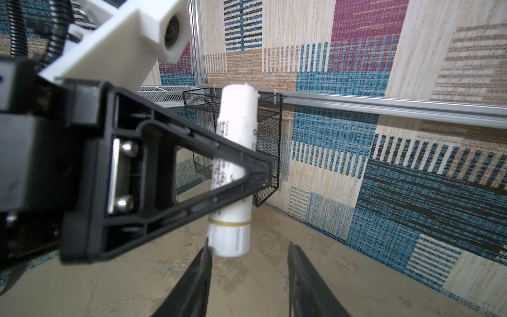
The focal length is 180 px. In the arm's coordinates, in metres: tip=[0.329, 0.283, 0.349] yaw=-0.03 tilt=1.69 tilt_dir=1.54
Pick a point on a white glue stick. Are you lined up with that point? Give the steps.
White glue stick: at (234, 168)
Where the gripper would land if lowered straight down: (248, 258)
Gap right in the picture ~ -0.009 m
Gap up in the picture ~ 0.018 m
Picture right, in the arm's axes = (cos(yaw), sin(yaw)) = (cos(-0.03), sin(-0.03)) = (1.000, -0.030)
Picture up, in the arm's axes = (-sin(yaw), cos(yaw)) = (0.030, 1.000)
Move = gap right * picture right + gap up * picture up = -0.009 * (1.000, -0.030) + 0.018 * (0.030, 1.000) = (-0.008, 0.018) m
Target = tip + move = (0.329, 0.283) + (-0.008, 0.018) = (0.321, 0.301) m
Distance to move = sqrt((-0.008)**2 + 0.018**2) = 0.01970 m
Lined up (within 0.02 m)? 0.01970 < 0.02, so yes
